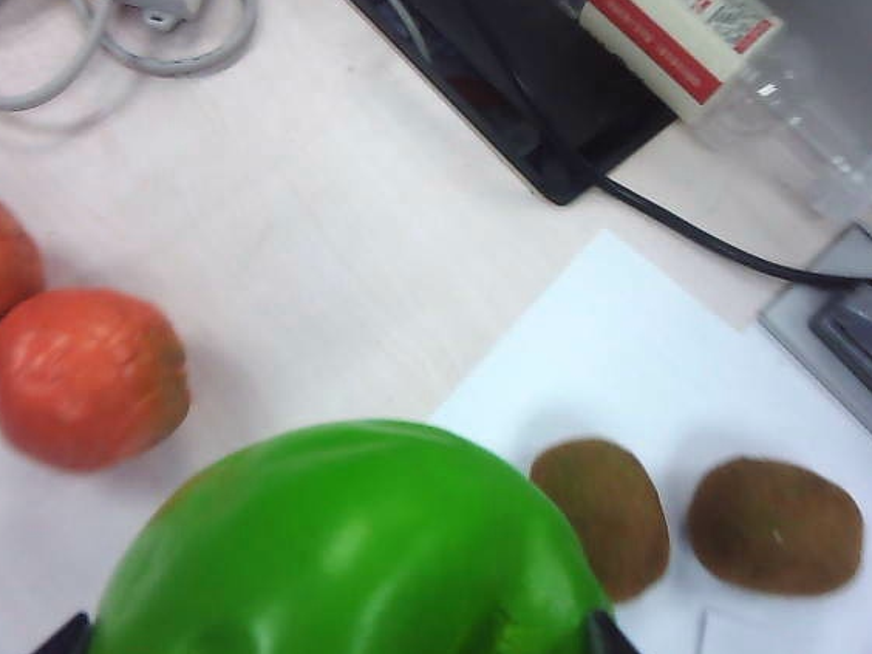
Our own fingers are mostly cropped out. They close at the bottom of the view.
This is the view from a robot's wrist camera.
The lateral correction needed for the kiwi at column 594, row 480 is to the right.
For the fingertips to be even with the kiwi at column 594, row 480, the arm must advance 15.7 cm.
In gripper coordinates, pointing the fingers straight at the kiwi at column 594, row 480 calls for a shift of 8.2 cm right and 11.3 cm down.
